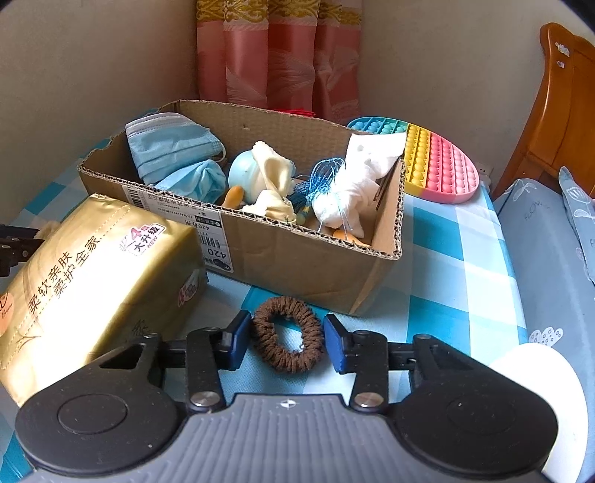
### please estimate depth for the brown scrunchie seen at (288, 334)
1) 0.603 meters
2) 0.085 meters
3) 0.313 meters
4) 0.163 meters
4

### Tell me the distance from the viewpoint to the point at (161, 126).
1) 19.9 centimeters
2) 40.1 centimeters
1

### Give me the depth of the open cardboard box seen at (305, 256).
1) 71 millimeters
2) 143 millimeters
2

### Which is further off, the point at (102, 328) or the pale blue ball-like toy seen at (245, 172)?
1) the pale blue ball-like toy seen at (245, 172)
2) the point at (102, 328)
1

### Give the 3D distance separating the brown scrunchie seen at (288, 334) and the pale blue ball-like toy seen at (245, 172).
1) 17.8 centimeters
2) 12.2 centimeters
2

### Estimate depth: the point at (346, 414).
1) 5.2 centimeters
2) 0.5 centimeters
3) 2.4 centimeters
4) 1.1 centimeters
1

